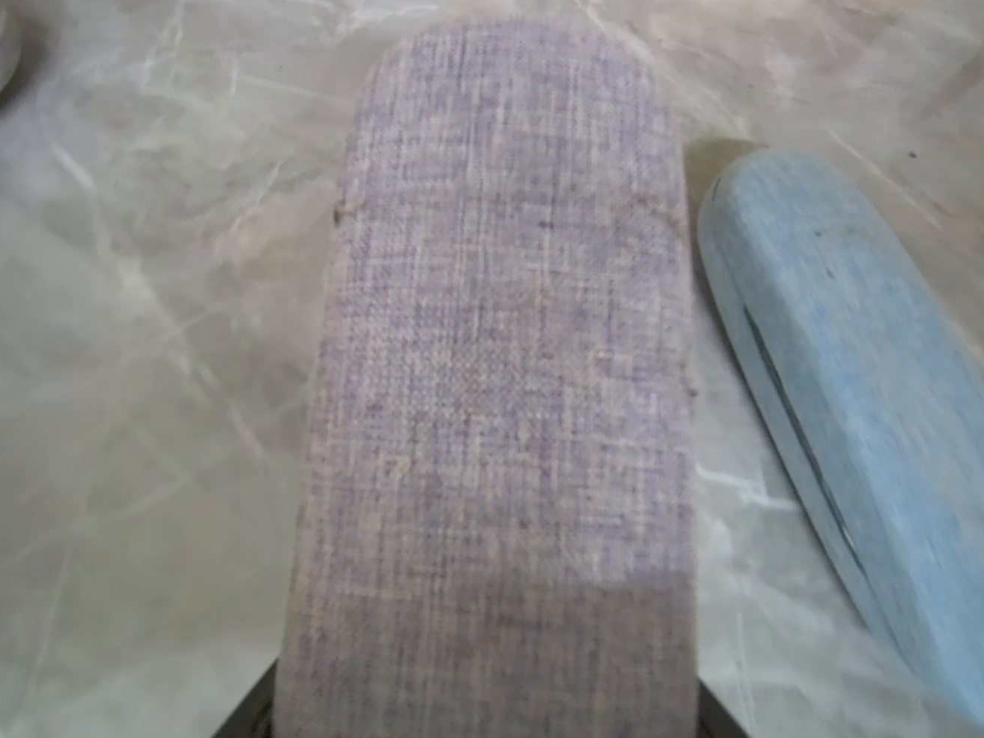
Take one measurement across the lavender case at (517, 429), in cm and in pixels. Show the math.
Real size ≈ 5.7 cm
Endpoints: (311, 429), (690, 429)
Size in pixels = 690 - 311 = 379 px
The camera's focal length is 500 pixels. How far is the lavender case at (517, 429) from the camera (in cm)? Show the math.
Depth = focal length × real size / size in pixels = 500 × 5.7 / 379 = 7.5 cm
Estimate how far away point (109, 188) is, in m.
0.172
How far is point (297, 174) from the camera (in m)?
0.177
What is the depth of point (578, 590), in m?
0.066
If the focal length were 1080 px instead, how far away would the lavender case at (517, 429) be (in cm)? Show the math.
Depth = focal length × real size / size in pixels = 1080 × 5.7 / 379 = 16.2 cm
